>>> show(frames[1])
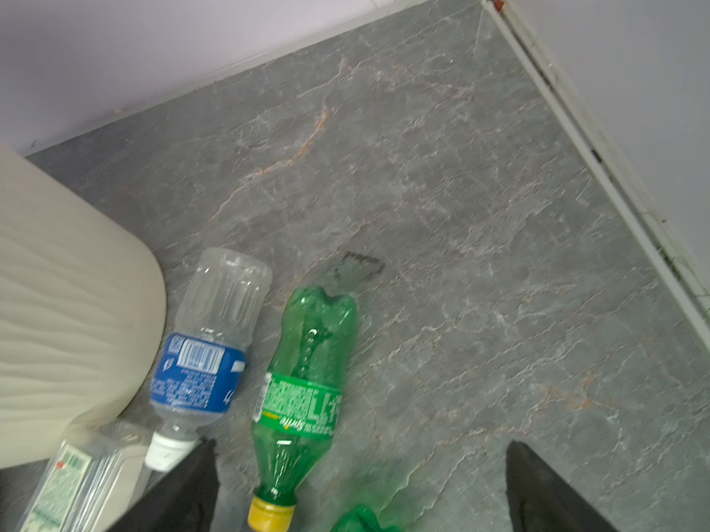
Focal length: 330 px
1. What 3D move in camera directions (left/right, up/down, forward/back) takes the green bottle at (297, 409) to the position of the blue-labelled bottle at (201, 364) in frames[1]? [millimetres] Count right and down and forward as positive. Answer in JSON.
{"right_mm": -76, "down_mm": -23, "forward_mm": 22}
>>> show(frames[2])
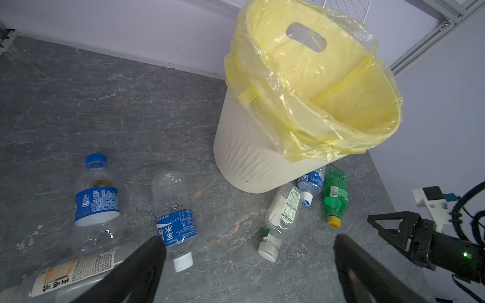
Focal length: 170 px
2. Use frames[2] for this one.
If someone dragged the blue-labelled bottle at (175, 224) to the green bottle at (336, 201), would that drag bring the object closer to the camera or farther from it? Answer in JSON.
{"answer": "farther"}
